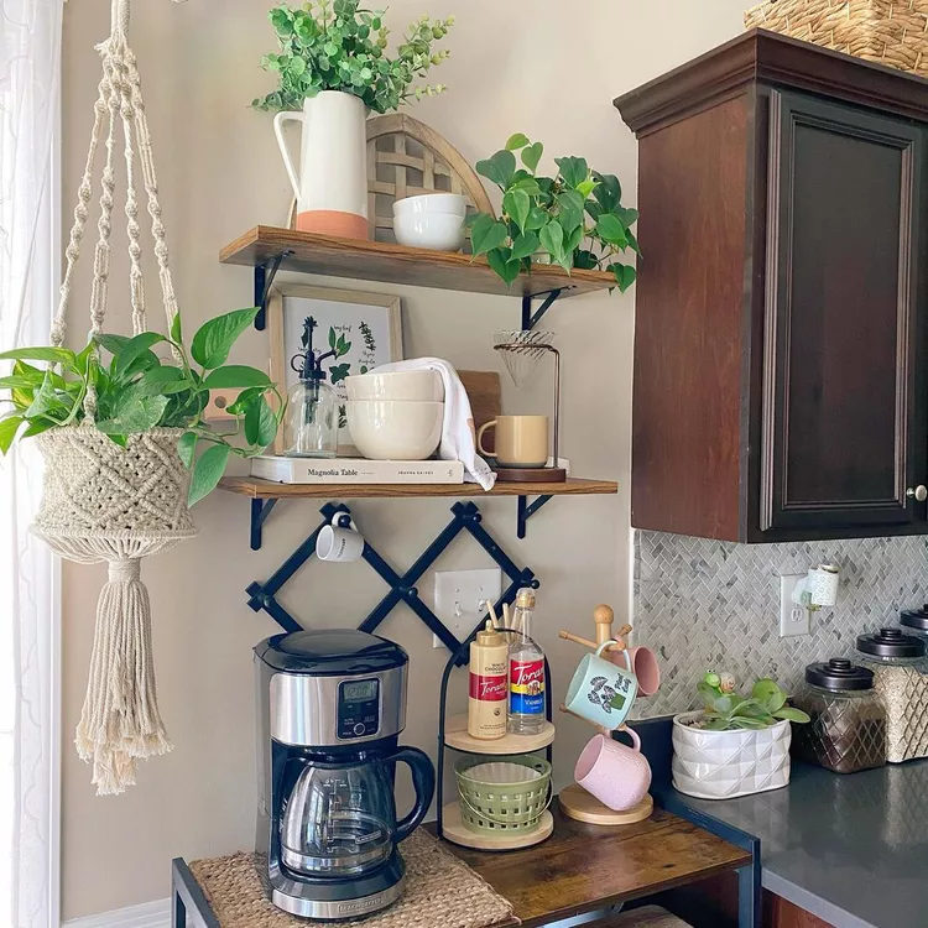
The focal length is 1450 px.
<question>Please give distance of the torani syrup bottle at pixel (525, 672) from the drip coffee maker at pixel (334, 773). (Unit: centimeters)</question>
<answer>36.9 centimeters</answer>
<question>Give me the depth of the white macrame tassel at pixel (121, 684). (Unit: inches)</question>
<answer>71.4 inches</answer>
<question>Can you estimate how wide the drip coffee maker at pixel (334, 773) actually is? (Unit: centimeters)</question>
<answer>22.5 centimeters</answer>
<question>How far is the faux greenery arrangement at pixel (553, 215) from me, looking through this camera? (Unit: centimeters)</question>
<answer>206.9 centimeters</answer>
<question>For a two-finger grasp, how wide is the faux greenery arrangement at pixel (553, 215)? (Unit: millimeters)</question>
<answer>250 millimeters</answer>
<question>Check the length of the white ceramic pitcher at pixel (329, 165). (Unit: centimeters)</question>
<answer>19.6 centimeters</answer>
